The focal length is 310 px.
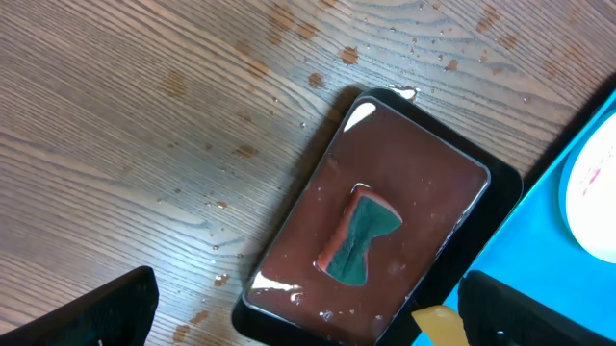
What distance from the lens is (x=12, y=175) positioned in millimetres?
286

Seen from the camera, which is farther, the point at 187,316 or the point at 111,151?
the point at 187,316

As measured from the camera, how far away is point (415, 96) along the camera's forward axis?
0.991 feet

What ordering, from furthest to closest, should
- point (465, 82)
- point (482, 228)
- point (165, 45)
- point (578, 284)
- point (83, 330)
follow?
point (578, 284), point (482, 228), point (465, 82), point (165, 45), point (83, 330)

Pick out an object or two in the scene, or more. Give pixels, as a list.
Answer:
- green bow-tie-shaped sponge (358, 235)

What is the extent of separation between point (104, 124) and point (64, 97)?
3.8 centimetres

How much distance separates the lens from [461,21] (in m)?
0.288

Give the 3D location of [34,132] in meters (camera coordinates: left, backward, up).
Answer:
(0.248, -0.279, 0.037)

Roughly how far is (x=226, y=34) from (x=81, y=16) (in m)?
0.120

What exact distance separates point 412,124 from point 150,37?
25.0 cm

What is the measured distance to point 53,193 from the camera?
0.963 ft

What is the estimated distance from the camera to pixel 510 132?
319 mm

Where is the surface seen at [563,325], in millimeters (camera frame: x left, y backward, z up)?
(-51, -62, -30)

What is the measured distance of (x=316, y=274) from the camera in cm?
33.6

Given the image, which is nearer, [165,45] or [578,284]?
[165,45]

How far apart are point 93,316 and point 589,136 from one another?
0.428 m

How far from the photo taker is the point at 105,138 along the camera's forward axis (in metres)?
0.286

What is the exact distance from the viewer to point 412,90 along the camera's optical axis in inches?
11.83
